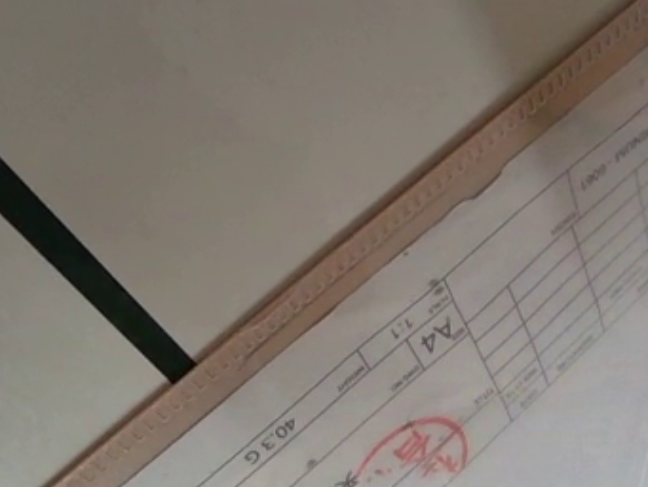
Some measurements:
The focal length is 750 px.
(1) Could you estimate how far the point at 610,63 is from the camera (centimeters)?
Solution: 11.6cm.
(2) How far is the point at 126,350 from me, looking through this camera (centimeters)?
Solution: 9.2cm.
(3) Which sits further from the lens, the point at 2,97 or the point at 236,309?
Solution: The point at 236,309.
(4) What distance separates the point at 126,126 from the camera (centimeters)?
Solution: 8.3cm.
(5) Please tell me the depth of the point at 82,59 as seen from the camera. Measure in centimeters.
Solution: 7.9cm.
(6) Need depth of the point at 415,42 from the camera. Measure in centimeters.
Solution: 9.8cm.
